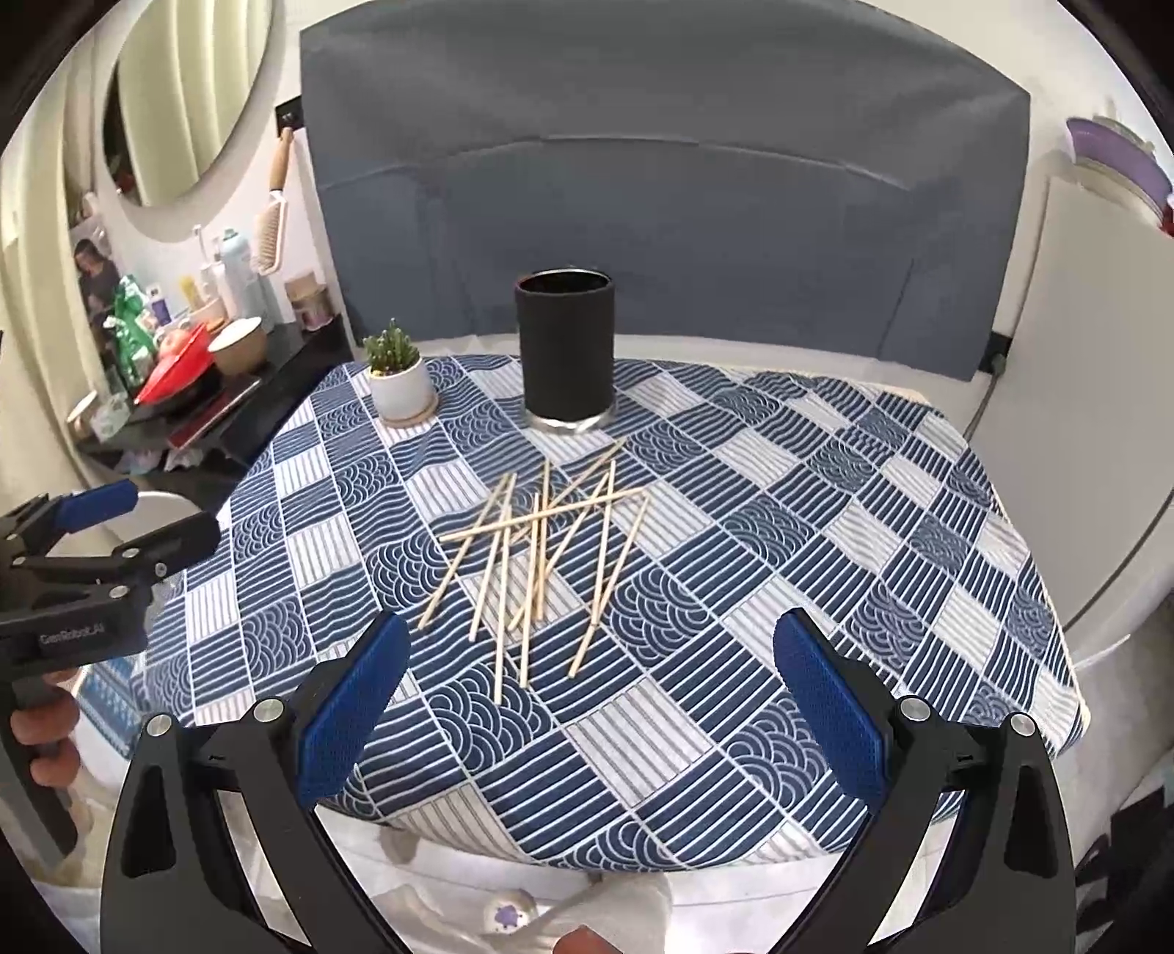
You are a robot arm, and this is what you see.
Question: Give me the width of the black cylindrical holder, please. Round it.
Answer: 10 cm

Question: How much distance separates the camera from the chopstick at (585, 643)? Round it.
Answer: 32 cm

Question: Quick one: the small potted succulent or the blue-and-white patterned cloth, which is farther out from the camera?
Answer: the small potted succulent

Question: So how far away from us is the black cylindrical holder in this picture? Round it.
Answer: 41 cm

